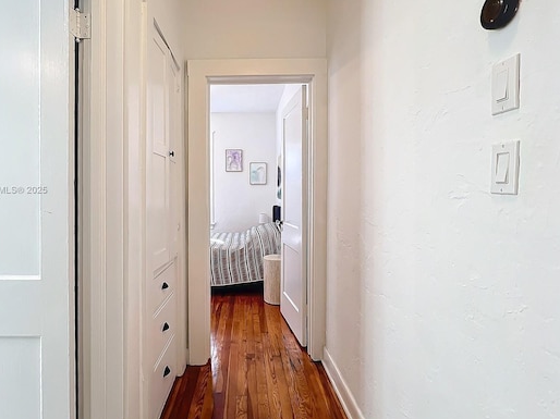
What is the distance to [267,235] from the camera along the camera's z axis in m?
4.55

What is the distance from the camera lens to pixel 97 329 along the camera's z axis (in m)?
1.28

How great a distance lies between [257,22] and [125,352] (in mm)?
2167

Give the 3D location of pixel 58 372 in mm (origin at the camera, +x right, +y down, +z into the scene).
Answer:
(-761, 558, 1224)

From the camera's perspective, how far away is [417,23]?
1218 mm

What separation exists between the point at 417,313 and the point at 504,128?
68 cm

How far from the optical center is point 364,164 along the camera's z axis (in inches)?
69.2

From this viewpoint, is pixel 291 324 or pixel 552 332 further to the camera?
pixel 291 324

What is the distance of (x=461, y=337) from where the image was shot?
1.03 meters

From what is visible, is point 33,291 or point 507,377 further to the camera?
point 33,291

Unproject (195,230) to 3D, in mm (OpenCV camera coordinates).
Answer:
(-585, 139, 2471)

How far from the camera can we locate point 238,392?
2204mm

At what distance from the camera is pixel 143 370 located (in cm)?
153

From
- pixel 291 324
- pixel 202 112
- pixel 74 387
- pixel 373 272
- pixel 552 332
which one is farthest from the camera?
pixel 291 324

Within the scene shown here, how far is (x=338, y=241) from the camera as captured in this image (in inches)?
87.5

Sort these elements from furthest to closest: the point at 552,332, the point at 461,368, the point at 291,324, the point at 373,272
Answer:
the point at 291,324 > the point at 373,272 > the point at 461,368 > the point at 552,332

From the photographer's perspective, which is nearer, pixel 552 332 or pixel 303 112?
pixel 552 332

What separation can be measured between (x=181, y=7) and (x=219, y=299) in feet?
9.65

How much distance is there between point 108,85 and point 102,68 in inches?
2.4

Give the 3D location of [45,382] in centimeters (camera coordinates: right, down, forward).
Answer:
(-81, 59, 122)

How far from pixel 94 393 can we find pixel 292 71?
2.12 meters

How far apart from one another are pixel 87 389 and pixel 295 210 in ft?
6.46

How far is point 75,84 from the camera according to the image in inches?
47.7
